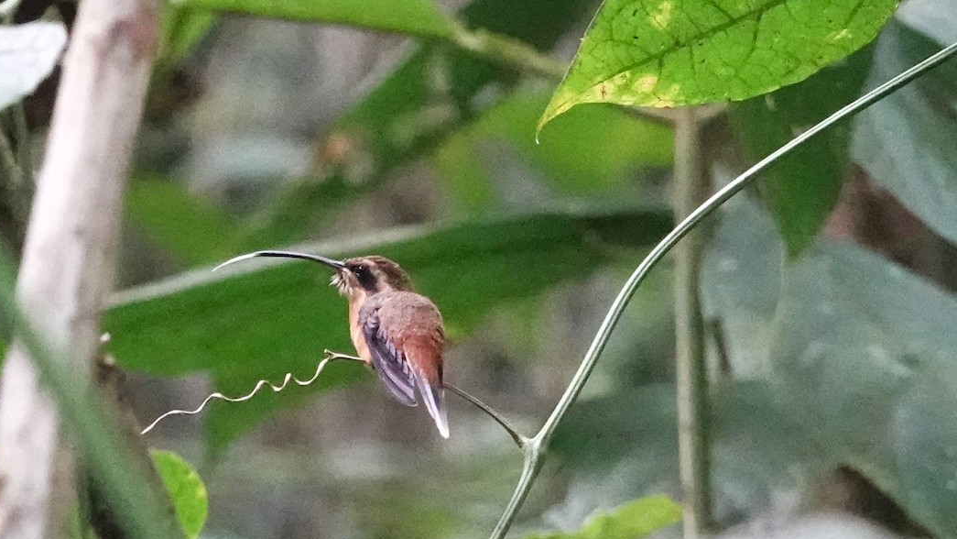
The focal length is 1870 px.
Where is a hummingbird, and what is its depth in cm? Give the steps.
Pixel: (390, 328)
Opposite edges: (296, 251), (447, 435)
Apparent span = √((447 − 296)² + (435 − 251)²) = 238 px
Physical span ≈ 4.1 cm
Depth = focal length × physical span ÷ apparent span = 1870 × 4.1 ÷ 238 = 32.2 cm
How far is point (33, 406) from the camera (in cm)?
26.0
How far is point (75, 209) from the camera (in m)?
0.288
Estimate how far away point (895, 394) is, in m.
0.456
